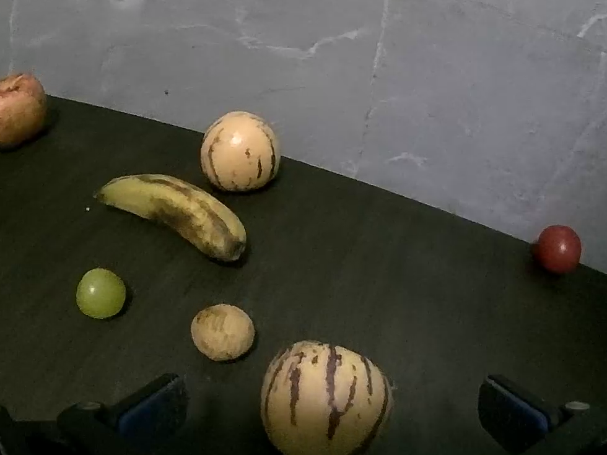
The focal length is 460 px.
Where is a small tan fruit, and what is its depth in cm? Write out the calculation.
Pixel: (222, 332)
Edges: (196, 346), (251, 319)
Apparent span = √((251 − 196)² + (346 − 319)²) = 61 px
Actual span ≈ 2.9 cm
Depth = focal length × actual span / apparent span = 460 × 2.9 / 61 = 21.9 cm
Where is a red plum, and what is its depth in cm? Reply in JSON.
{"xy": [557, 248], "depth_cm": 27.1}
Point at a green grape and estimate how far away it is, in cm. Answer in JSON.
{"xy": [100, 293], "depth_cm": 21.0}
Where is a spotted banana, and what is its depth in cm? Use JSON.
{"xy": [180, 215], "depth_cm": 24.7}
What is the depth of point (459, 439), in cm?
20.1
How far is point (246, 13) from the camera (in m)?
0.274
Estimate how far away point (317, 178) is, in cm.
32.5
